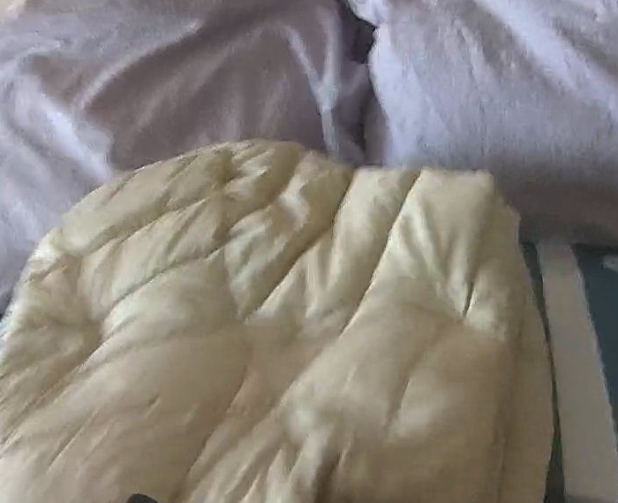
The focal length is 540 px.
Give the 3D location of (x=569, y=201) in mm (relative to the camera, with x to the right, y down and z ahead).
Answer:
(176, -40, 341)

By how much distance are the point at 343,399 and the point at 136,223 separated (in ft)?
0.589

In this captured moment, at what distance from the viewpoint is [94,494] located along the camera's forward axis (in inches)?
6.00

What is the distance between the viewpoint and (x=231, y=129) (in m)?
0.416

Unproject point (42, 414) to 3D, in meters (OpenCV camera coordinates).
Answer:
(-0.112, 0.061, 0.197)

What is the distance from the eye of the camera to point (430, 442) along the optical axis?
0.472 feet

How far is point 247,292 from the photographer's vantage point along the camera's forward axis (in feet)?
0.767

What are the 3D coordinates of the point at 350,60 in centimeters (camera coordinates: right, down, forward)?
(2.9, -15.4, 41.6)

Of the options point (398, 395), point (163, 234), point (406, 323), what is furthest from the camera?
point (163, 234)

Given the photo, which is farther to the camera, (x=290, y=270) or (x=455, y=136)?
(x=455, y=136)

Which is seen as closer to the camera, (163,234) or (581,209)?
(163,234)

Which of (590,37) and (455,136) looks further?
(455,136)

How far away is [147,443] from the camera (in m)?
0.167

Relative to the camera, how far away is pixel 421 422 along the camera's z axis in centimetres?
14.8

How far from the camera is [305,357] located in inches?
7.48

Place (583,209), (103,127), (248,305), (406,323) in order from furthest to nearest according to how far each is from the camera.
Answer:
(103,127), (583,209), (248,305), (406,323)

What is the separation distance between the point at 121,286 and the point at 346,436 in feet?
0.522

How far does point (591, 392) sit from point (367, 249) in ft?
0.462

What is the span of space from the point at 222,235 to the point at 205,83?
20.8cm

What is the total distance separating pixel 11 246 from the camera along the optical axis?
45.3 centimetres

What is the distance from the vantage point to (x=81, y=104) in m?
0.414

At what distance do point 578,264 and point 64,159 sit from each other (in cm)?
41.7

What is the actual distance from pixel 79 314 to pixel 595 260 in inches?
13.45
